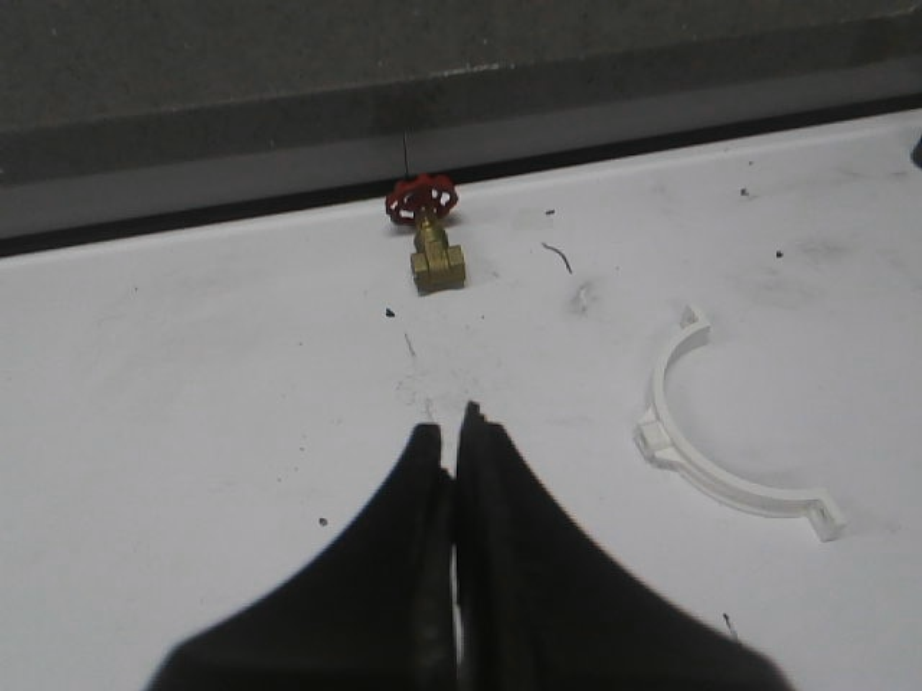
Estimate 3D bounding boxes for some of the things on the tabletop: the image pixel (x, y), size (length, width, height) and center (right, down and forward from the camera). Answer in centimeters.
white curved plastic part: [659, 439]; [14.7, 7.4, 2.1]; [13.2, 4.6, 39.4] cm
brass valve with red handwheel: [421, 203]; [7.1, 4.9, 4.6]; [-1.7, -7.6, 47.4] cm

